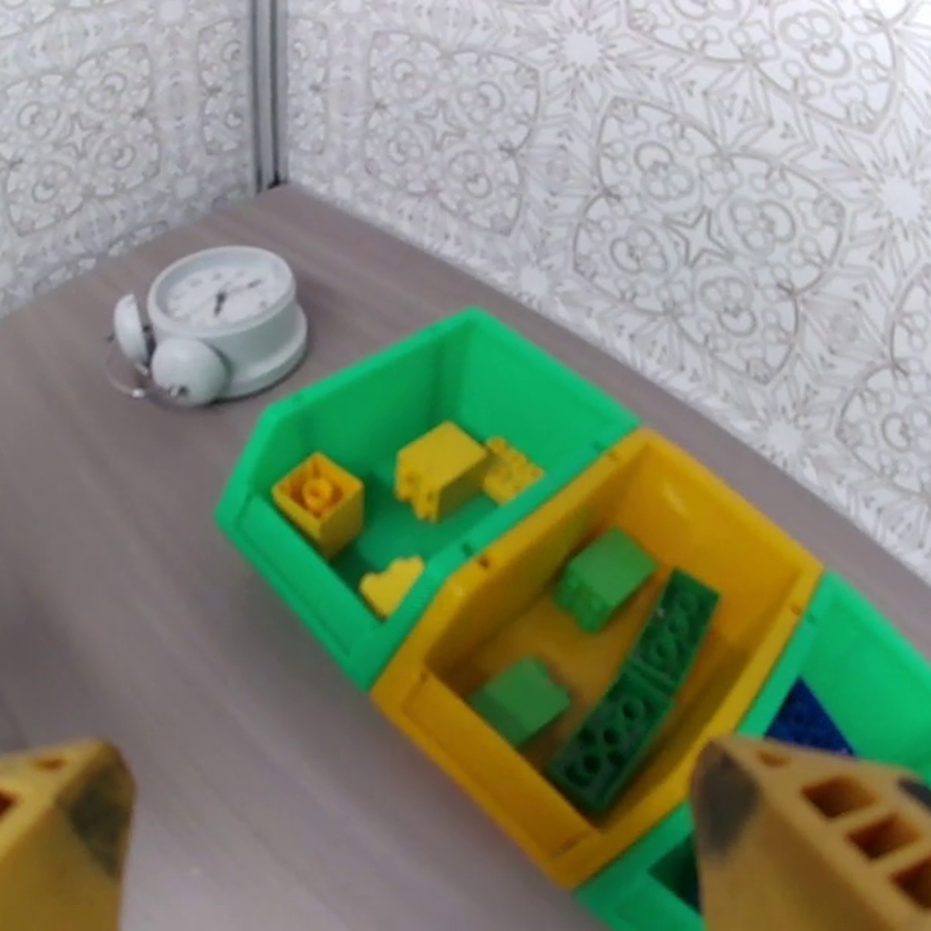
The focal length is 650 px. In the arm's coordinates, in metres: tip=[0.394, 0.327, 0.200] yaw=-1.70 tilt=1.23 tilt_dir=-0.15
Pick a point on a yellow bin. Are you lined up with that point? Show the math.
Yellow bin: at (775, 570)
Where the gripper would land if lowered vertically: (402, 891)
Error right in the image ≈ 0.175 m
Error up in the image ≈ 0.125 m
Image right, in the arm's axes = (cos(yaw), sin(yaw)) = (cos(-1.70), sin(-1.70)) = (-0.129, -0.992)
Image up, in the arm's axes = (-sin(yaw), cos(yaw)) = (0.992, -0.129)
Move = error right × image right + error up × image up = 0.175 × (-0.129, -0.992) + 0.125 × (0.992, -0.129) = (0.101, -0.190) m
New position = tip + move = (0.394, 0.327) + (0.101, -0.190) = (0.495, 0.137) m
Length of the move = √(0.101² + (-0.190)²) = 0.215 m
Lined up (within 0.02 m)? 0.215 ≥ 0.02, so no
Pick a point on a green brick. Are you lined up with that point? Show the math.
Green brick: at (519, 700)
Where the gripper would land if lowered vertically: (402, 891)
Error right in the image ≈ 0.050 m
Error up in the image ≈ 0.085 m
Image right, in the arm's axes = (cos(yaw), sin(yaw)) = (cos(-1.70), sin(-1.70)) = (-0.129, -0.992)
Image up, in the arm's axes = (-sin(yaw), cos(yaw)) = (0.992, -0.129)
Move = error right × image right + error up × image up = 0.050 × (-0.129, -0.992) + 0.085 × (0.992, -0.129) = (0.078, -0.061) m
New position = tip + move = (0.394, 0.327) + (0.078, -0.061) = (0.472, 0.266) m
Length of the move = √(0.078² + (-0.061)²) = 0.099 m
Lined up (within 0.02 m)? 0.099 ≥ 0.02, so no
